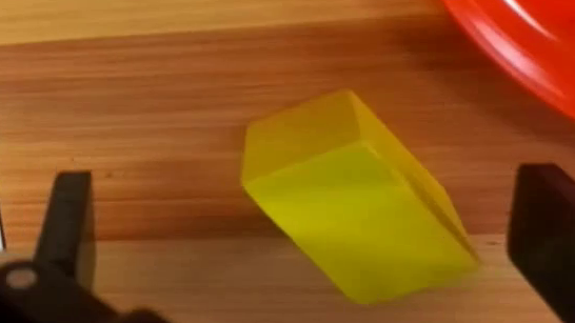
Question: Which one is farther, camera-wise: point (x=572, y=278) or point (x=326, y=5)?
Answer: point (x=326, y=5)

Question: Now find how far point (x=476, y=106) is from the block at (x=354, y=206). In centimetres, please.
Answer: 5.1 centimetres

Question: Between point (x=572, y=278) and point (x=75, y=141), what's the distance? In centimetres, please.
Answer: 12.9 centimetres

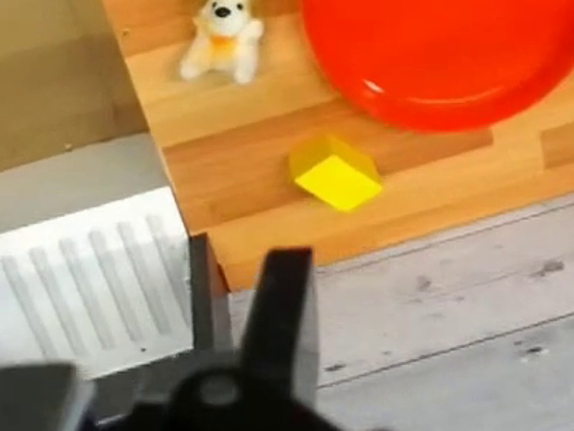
Question: Which one is farther, camera-wise: point (x=486, y=31) or point (x=11, y=41)?
Answer: point (x=11, y=41)

Question: Now find how far point (x=573, y=116) is from point (x=315, y=172). In centimetres, please.
Answer: 16.9 centimetres

Question: Between point (x=524, y=151) and point (x=486, y=31), what's the distance? In centimetres, please.
Answer: 8.1 centimetres

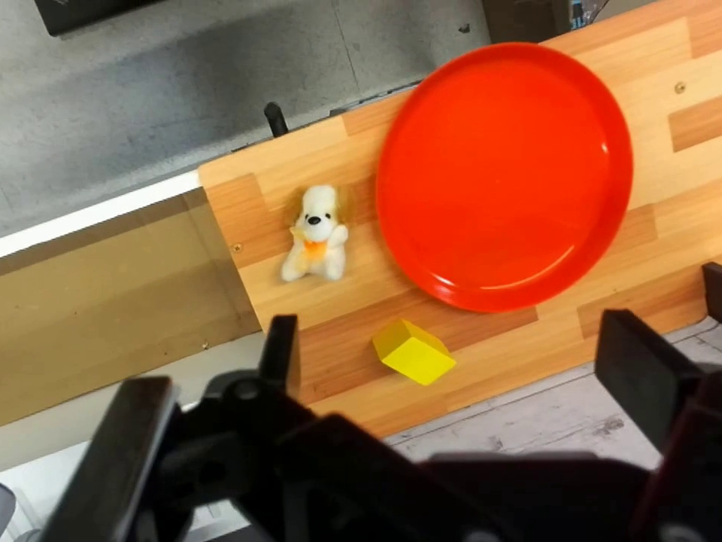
Question: Now find how far point (x=488, y=38) is from point (x=59, y=78). In centimetres, please.
Answer: 68.1 centimetres

Question: Between the wooden counter at (x=696, y=169) and the orange bow at (x=315, y=250), what's the distance? In centimetres, please.
Answer: 27.8 centimetres

